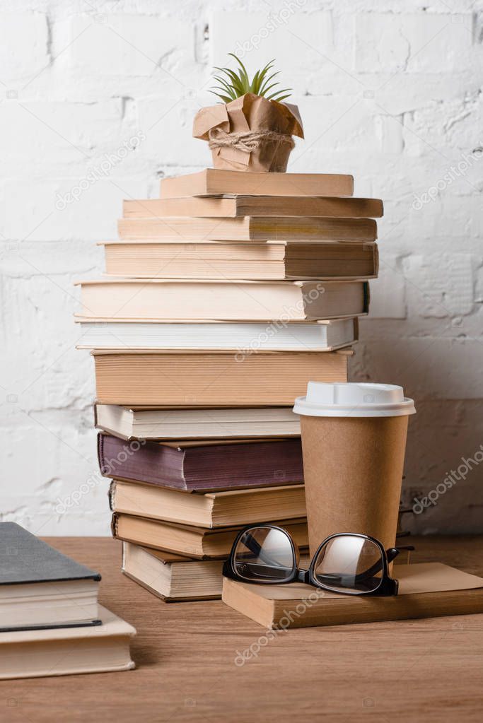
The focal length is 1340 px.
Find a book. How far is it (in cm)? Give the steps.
Pixel: (221, 300)
Edge pixels: (83, 300), (366, 300)
Size in pixels = 366 - 83 = 283 px
True size ~ 22.9 cm
Distance from the camera = focal length * true size / size in pixels = 1340 * 22.9 / 283 = 108.4 cm
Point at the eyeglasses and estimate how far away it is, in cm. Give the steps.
Pixel: (324, 567)
Edge pixels: (230, 553), (414, 548)
Size in pixels = sqrt((414 - 230)**2 + (553 - 548)**2) = 184 px
True size ~ 13.7 cm
Distance from the camera = focal length * true size / size in pixels = 1340 * 13.7 / 184 = 99.8 cm
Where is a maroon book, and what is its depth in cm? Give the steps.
Pixel: (203, 464)
Edge pixels: (99, 461), (301, 467)
Size in pixels = sqrt((301 - 99)**2 + (467 - 461)**2) = 202 px
True size ~ 16.2 cm
Distance from the camera = focal length * true size / size in pixels = 1340 * 16.2 / 202 = 107.5 cm
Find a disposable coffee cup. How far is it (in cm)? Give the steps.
Pixel: (353, 459)
Edge pixels: (351, 531), (354, 383)
Size in pixels = sqrt((354 - 351)**2 + (531 - 383)**2) = 148 px
True size ~ 11.1 cm
Distance from the camera = focal length * true size / size in pixels = 1340 * 11.1 / 148 = 100.5 cm
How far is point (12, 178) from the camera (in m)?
1.31
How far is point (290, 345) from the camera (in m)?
1.07
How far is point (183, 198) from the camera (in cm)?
109.2
